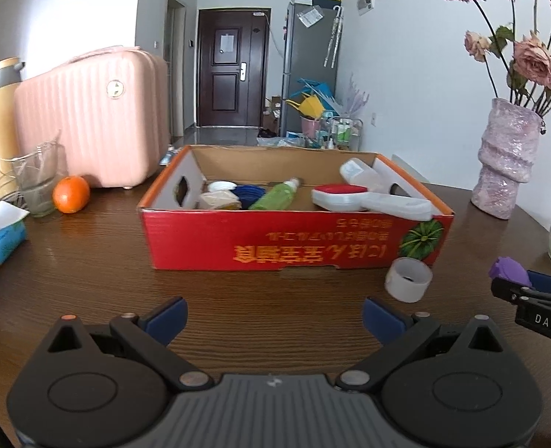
Can you tell how far the pale plastic bottle at column 357, row 173 is from the camera?
(a) 7.3 in
(b) 3.5 in
(c) 30.8 in
(d) 15.0 in
=> (d)
Tell me if the surface at column 321, row 21 is nearer to the camera than 200 in.
(a) No
(b) Yes
=> (b)
The green bottle at column 277, row 197 is how far from the camera?
(a) 36.0 in
(b) 9.0 in
(c) 22.7 in
(d) 14.3 in
=> (d)
Which is the more faraway one, the pink ribbed case at column 92, row 118 or the open red cardboard box at column 277, row 239?
(a) the open red cardboard box
(b) the pink ribbed case
=> (b)
What's the camera depth reading for the surface at column 211, row 41?
(a) 486.6 in
(b) 146.6 in
(c) 80.4 in
(d) 267.1 in
=> (b)
Between the surface at column 203, row 289 and the surface at column 46, row 160, which is further from where the shot was taken?
(a) the surface at column 203, row 289
(b) the surface at column 46, row 160
=> (b)
Camera distance of the wooden table at column 92, row 265?
(a) 20.9 in
(b) 10.2 in
=> (b)
Can you tell how far the surface at column 341, row 105 is from the camera?
(a) 94.6 in
(b) 43.1 in
=> (a)
